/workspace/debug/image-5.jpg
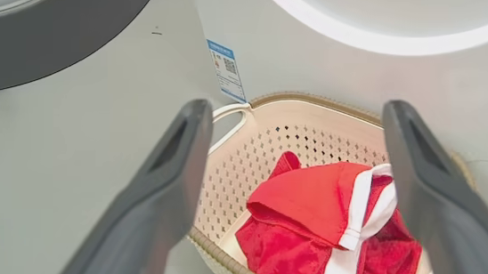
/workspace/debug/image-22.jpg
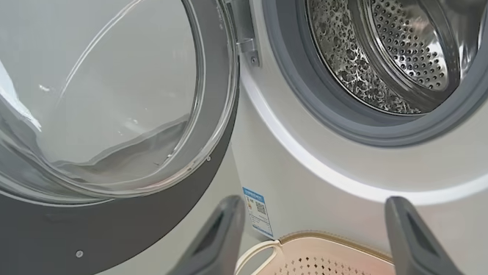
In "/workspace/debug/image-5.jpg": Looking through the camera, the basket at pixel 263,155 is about 22.1 inches away.
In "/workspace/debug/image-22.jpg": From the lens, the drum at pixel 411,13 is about 16.9 inches away.
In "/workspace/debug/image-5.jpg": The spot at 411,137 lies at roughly 3.7 inches from the camera.
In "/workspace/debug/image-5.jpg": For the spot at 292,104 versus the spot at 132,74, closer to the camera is the spot at 292,104.
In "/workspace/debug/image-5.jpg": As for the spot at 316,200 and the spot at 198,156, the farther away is the spot at 316,200.
